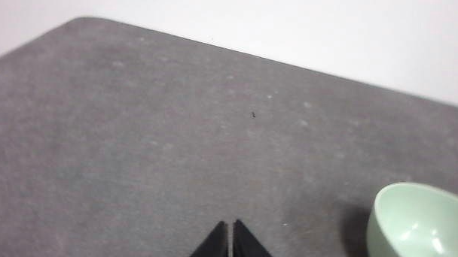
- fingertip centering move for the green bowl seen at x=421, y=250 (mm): right 170 / down 122
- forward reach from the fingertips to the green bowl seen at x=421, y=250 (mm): 152
